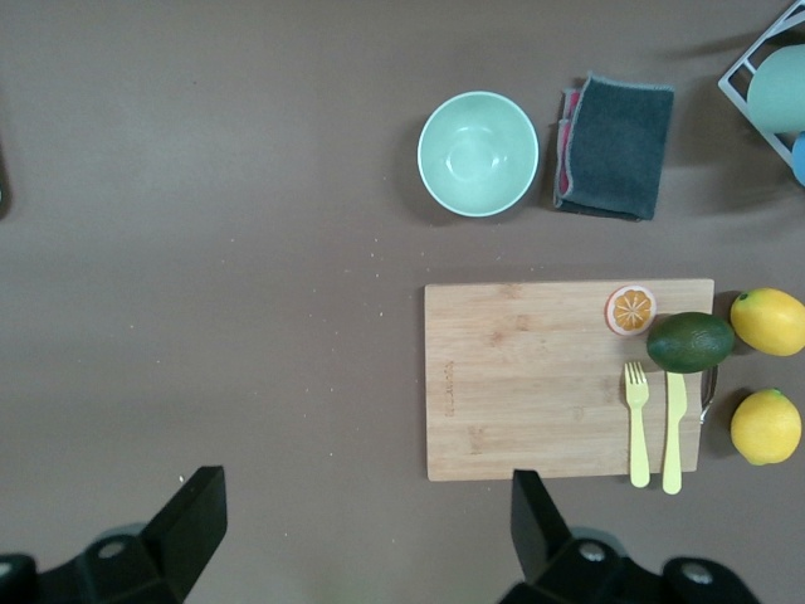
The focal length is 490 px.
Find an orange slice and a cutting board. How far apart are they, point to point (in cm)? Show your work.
Orange slice: at (633, 305), depth ≈ 54.3 cm
Cutting board: at (523, 357), depth ≈ 55.5 cm
Difference in the image plane ≈ 13.4 cm
Depth difference = 55.5 − 54.3 = 1.2 cm
Distance = √(difference in the image plane² + depth difference²) = √(13.4² + 1.2²) = 13.5 cm
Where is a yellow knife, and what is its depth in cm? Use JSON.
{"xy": [677, 397], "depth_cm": 56.4}
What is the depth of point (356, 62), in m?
0.51
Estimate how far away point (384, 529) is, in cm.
60.7
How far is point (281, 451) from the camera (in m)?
0.59
